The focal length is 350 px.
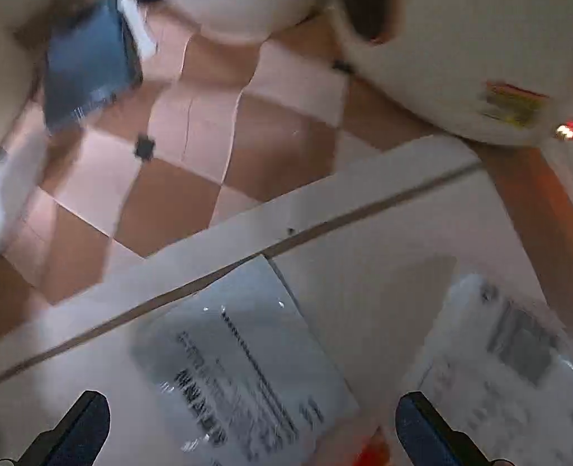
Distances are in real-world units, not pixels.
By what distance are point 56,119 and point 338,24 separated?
160 mm

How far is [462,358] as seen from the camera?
110 millimetres

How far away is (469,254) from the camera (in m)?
0.122

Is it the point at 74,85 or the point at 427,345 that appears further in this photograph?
the point at 74,85

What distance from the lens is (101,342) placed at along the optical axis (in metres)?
0.121

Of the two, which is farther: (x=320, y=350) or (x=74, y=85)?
(x=74, y=85)

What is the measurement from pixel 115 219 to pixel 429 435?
14.2 centimetres

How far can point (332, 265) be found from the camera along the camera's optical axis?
124mm

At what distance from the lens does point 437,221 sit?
0.415 feet

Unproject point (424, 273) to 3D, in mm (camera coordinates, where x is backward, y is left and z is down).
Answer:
(-121, -52, 13)

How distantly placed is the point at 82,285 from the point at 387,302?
0.408ft

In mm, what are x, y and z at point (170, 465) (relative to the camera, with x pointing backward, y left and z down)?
(-104, 43, 87)

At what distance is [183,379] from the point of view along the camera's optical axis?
0.375 ft

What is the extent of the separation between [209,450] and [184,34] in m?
0.205

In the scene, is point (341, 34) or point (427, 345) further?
point (341, 34)

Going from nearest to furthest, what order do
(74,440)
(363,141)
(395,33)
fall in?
1. (74,440)
2. (395,33)
3. (363,141)

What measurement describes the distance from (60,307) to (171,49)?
0.145 m

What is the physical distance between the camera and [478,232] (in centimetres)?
12.5

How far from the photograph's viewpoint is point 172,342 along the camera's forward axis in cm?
11.9

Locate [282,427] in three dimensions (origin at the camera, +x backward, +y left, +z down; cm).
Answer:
(-10.7, 0.0, 6.8)

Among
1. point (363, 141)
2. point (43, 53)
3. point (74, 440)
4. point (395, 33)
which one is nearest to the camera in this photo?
point (74, 440)

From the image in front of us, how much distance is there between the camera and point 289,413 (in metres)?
0.109

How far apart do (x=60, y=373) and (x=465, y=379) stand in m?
0.167
